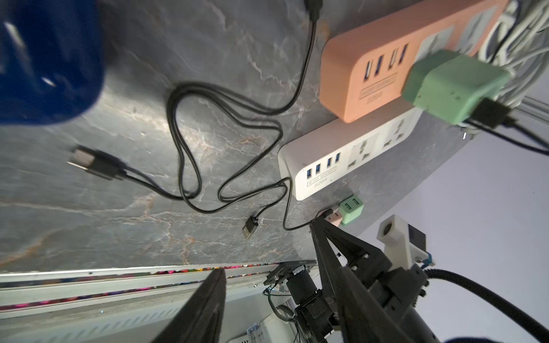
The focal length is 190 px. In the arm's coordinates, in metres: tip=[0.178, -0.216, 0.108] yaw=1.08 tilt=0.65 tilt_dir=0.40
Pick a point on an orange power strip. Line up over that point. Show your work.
Orange power strip: pixel (370, 56)
Where the gripper would land: (215, 157)
Offset right in the image ≈ 0.100 m
Offset up in the image ≈ 0.059 m
Image right, in the arm's axes = (cos(yaw), sin(yaw)) = (cos(1.08), sin(1.08)) = (0.471, 0.882)
Image up, in the arm's axes = (-sin(yaw), cos(yaw)) = (-0.882, 0.471)
Move = offset right × image right + offset up × image up = 0.100 × (0.471, 0.882) + 0.059 × (-0.882, 0.471) = (-0.005, 0.116) m
New position = tip + move = (0.178, -0.216) + (-0.005, 0.116) = (0.173, -0.100) m
Distance to move = √((-0.005)² + 0.116²) = 0.116 m
Lined up before moving (within 0.02 m)? 0.116 ≥ 0.02, so no
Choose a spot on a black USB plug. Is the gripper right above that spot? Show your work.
Black USB plug: pixel (101, 165)
Where the gripper would land: (215, 157)
Offset right in the image ≈ -0.059 m
Offset up in the image ≈ 0.026 m, after correcting for the viewing angle (in raw pixels, the point is below the landing spot)
Image right, in the arm's axes = (cos(yaw), sin(yaw)) = (cos(1.08), sin(1.08)) = (0.471, 0.882)
Image up, in the arm's axes = (-sin(yaw), cos(yaw)) = (-0.882, 0.471)
Move = offset right × image right + offset up × image up = -0.059 × (0.471, 0.882) + 0.026 × (-0.882, 0.471) = (-0.051, -0.040) m
New position = tip + move = (0.178, -0.216) + (-0.051, -0.040) = (0.127, -0.256) m
Distance to move = √((-0.051)² + (-0.040)²) = 0.065 m
Lined up (within 0.02 m)? 0.065 ≥ 0.02, so no
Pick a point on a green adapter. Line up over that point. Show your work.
Green adapter: pixel (449, 83)
Where the gripper would land: (215, 157)
Offset right in the image ≈ 0.148 m
Offset up in the image ≈ 0.044 m
Image right, in the arm's axes = (cos(yaw), sin(yaw)) = (cos(1.08), sin(1.08)) = (0.471, 0.882)
Image up, in the arm's axes = (-sin(yaw), cos(yaw)) = (-0.882, 0.471)
Move = offset right × image right + offset up × image up = 0.148 × (0.471, 0.882) + 0.044 × (-0.882, 0.471) = (0.031, 0.151) m
New position = tip + move = (0.178, -0.216) + (0.031, 0.151) = (0.209, -0.065) m
Distance to move = √(0.031² + 0.151²) = 0.154 m
Lined up before moving (within 0.02 m)? 0.154 ≥ 0.02, so no
